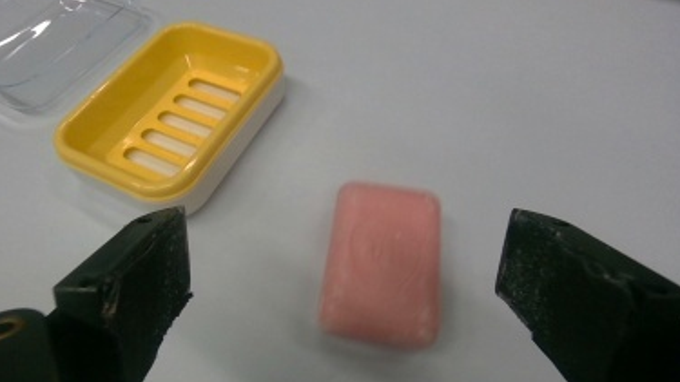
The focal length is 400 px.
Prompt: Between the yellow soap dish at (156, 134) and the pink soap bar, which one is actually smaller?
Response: The pink soap bar

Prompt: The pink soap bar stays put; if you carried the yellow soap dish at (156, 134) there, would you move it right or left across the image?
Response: Right

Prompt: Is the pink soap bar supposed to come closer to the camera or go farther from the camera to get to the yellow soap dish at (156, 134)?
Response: Farther

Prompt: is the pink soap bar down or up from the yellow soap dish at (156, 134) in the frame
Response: Down

